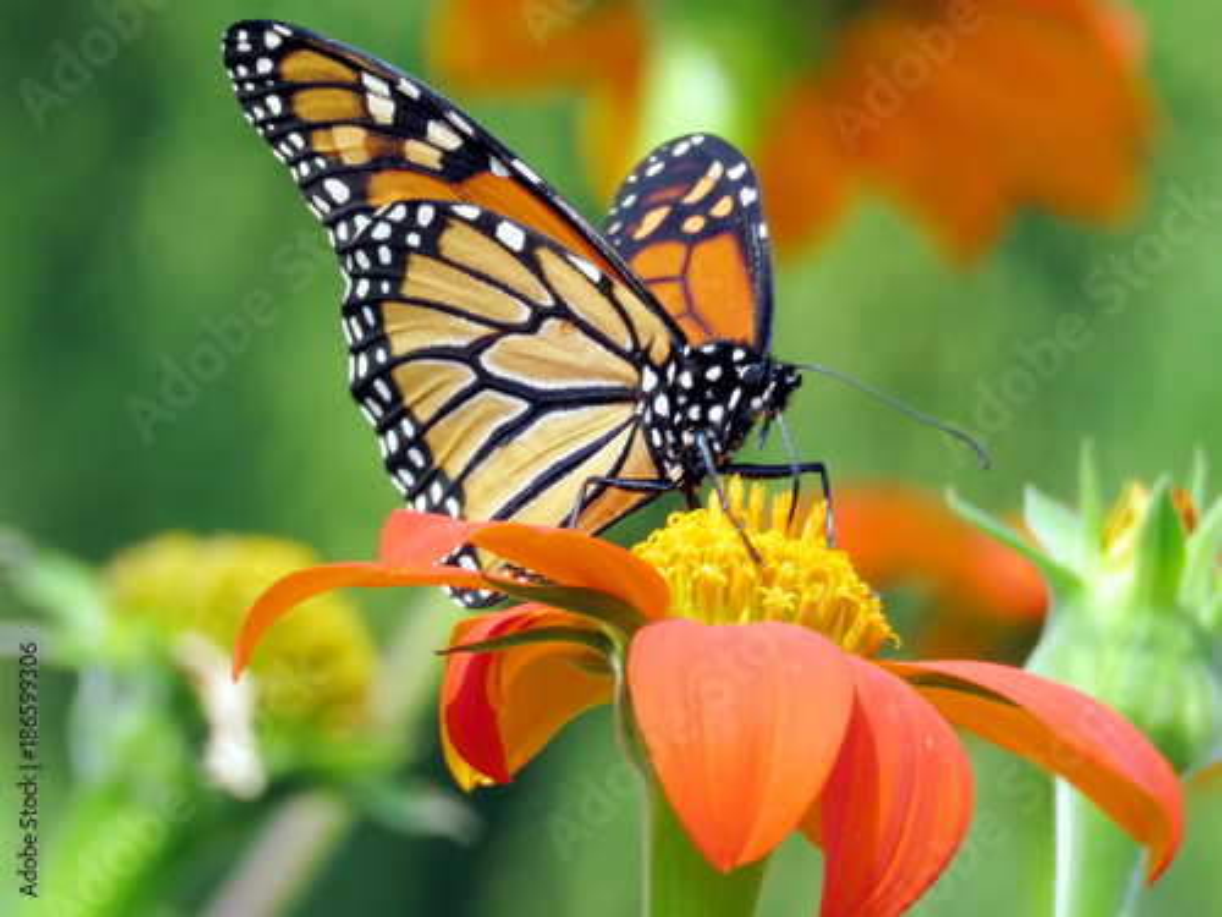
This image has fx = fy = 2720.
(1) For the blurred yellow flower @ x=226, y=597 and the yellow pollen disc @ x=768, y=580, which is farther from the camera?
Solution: the blurred yellow flower
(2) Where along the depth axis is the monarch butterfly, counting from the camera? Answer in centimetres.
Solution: 27.6 cm
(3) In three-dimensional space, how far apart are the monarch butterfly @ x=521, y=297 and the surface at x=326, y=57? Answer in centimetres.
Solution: 3.4 cm
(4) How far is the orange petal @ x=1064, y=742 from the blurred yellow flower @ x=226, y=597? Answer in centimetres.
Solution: 12.0 cm
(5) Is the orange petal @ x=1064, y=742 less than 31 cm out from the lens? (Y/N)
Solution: Y
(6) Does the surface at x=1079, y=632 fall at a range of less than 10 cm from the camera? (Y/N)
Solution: N
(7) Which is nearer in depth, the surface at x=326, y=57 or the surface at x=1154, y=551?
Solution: the surface at x=1154, y=551
